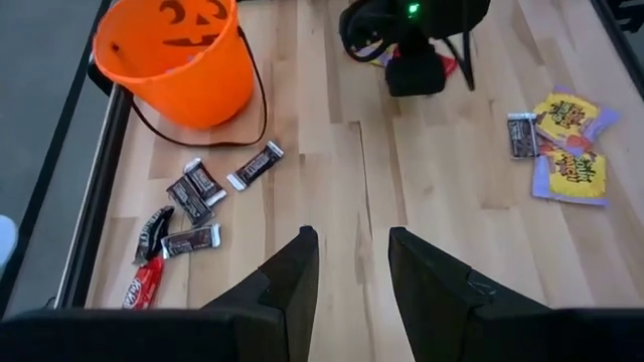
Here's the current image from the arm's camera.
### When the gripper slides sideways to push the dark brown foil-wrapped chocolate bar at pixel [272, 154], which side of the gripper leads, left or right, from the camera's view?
left

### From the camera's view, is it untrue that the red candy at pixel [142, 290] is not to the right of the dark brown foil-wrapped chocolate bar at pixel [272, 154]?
no

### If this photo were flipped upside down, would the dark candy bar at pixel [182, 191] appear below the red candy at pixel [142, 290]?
yes

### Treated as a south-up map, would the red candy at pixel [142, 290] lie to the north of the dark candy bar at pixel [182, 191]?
yes

